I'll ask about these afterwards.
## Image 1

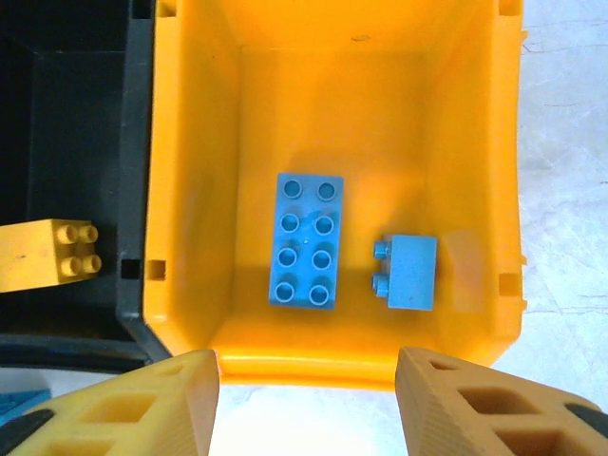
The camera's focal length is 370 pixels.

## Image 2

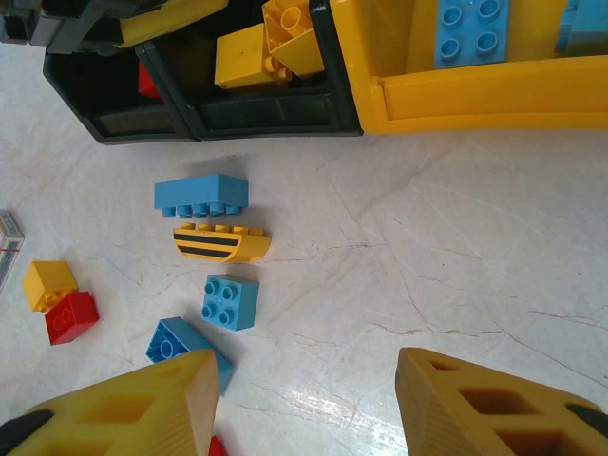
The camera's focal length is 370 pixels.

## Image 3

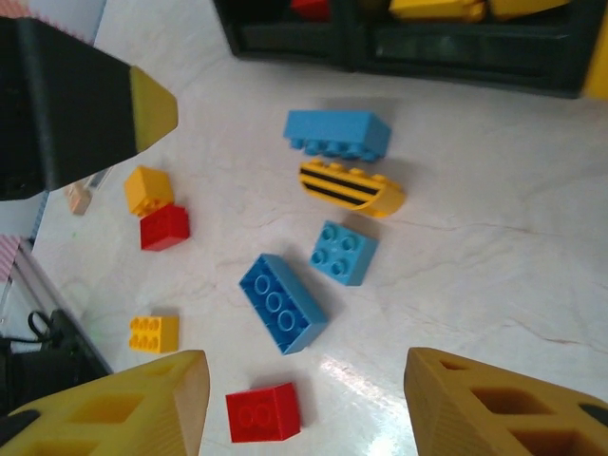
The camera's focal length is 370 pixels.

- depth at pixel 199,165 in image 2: 0.297 m.
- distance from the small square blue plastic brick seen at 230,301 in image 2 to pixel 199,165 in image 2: 0.116 m.
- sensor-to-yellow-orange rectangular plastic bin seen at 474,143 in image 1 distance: 0.130 m.
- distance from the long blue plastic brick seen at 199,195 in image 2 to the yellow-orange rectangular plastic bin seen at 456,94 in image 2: 0.166 m.
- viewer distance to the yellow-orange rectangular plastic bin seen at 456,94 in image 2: 0.162 m.
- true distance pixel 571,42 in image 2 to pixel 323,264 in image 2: 0.162 m.
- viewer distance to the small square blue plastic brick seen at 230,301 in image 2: 0.246 m.
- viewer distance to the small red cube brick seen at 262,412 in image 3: 0.247 m.
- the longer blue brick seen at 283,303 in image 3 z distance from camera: 0.248 m.
